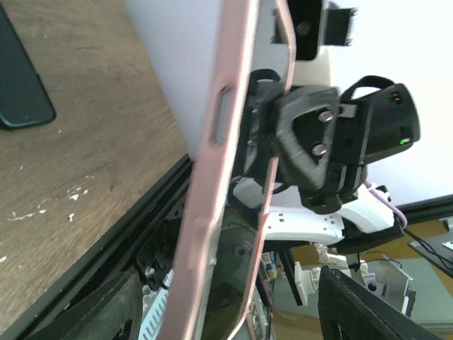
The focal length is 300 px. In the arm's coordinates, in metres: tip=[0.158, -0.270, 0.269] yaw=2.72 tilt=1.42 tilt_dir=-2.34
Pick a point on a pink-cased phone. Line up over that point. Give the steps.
Pink-cased phone: pixel (178, 338)
Going straight down, the gripper lands at: (201, 292)
Error right in the image ~ 0.006 m (measured parallel to the ground, though from here the point appears left of the landing spot)
Error up in the image ~ -0.011 m
Image right, in the arm's axes = (cos(yaw), sin(yaw)) = (cos(2.72), sin(2.72)) = (-0.912, 0.409)
Image up, in the arm's axes = (-sin(yaw), cos(yaw)) = (-0.409, -0.912)
Move = error right * image right + error up * image up = 0.006 * (-0.912, 0.409) + (-0.011) * (-0.409, -0.912) = (-0.001, 0.012) m
New position = tip + move = (0.158, -0.270) + (-0.001, 0.012) = (0.157, -0.258) m
Length of the move = sqrt((-0.001)**2 + 0.012**2) = 0.012 m
Lined up before moving (within 0.02 m)? 0.012 < 0.02, so yes
